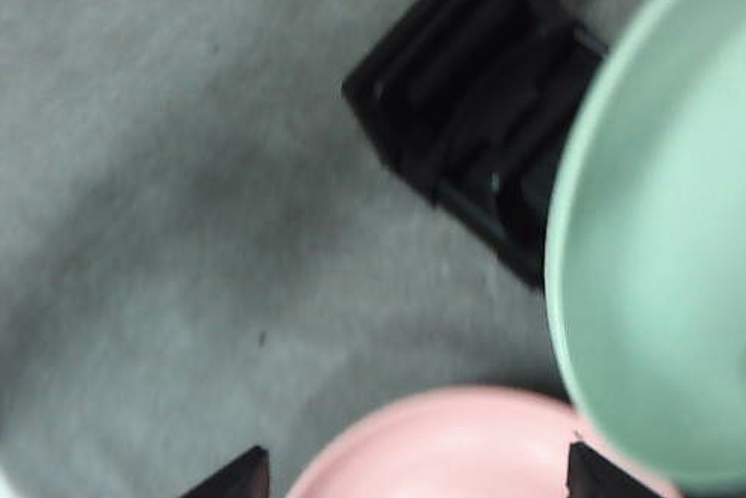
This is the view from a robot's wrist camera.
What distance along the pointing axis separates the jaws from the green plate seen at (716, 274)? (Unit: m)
0.145 m

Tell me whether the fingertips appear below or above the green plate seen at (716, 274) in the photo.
below

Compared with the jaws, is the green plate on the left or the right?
right

